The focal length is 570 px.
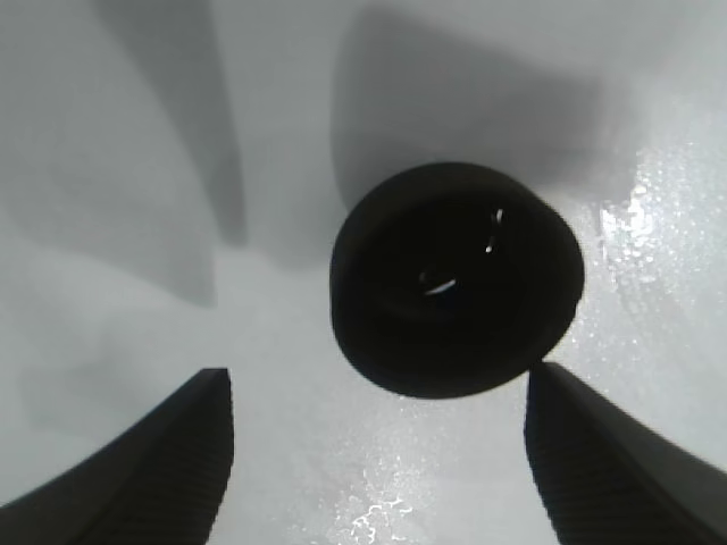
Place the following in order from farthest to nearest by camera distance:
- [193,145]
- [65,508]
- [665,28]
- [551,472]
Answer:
[193,145]
[665,28]
[551,472]
[65,508]

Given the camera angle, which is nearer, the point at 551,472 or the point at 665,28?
the point at 551,472

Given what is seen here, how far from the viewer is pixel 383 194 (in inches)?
5.75

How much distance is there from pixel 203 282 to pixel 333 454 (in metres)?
0.073

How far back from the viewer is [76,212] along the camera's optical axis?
0.162 meters

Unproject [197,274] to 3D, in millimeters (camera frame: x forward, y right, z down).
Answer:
(167, -49, 6)

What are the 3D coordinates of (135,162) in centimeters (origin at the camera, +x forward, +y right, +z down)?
(15.4, -6.1, -2.4)

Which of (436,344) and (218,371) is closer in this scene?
(218,371)

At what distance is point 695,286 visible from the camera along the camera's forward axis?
0.153 meters

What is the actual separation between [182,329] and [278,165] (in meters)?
0.063

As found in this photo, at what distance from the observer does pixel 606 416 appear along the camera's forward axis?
92 mm

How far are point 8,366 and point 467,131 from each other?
6.47 inches

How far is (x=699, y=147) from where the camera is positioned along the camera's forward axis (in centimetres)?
13.8

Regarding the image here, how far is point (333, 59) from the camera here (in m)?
0.138

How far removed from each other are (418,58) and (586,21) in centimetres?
3.8

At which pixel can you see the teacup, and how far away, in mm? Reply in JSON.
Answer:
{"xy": [456, 279], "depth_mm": 148}

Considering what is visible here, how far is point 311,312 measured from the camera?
0.169 metres

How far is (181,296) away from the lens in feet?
0.560
